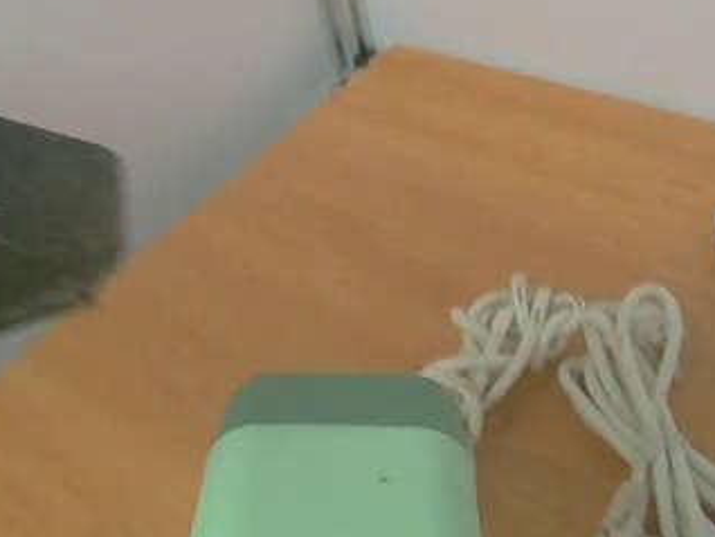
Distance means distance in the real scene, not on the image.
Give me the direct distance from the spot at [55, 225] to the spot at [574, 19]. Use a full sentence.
Going straight from the spot at [55, 225] to the spot at [574, 19] covers 63.4 cm.

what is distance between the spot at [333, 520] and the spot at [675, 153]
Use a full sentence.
The real-world distance between the spot at [333, 520] and the spot at [675, 153] is approximately 57.9 cm.

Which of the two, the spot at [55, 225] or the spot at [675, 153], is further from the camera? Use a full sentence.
Of the spot at [55, 225] and the spot at [675, 153], the one farther from the camera is the spot at [675, 153].

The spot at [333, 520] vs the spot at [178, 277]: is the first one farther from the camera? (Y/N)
N

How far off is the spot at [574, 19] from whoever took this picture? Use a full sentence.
The spot at [574, 19] sits 65.0 cm from the camera.

